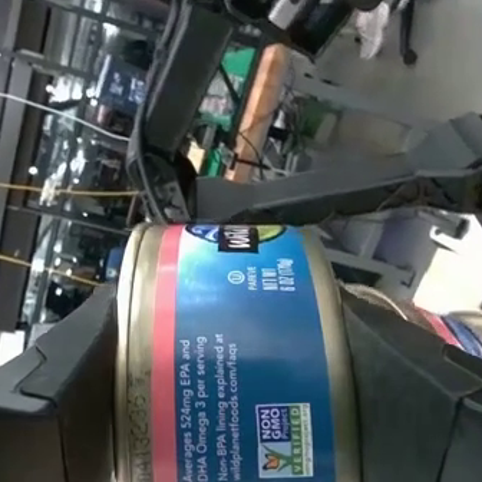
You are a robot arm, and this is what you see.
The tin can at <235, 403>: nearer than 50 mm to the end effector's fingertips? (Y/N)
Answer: Y
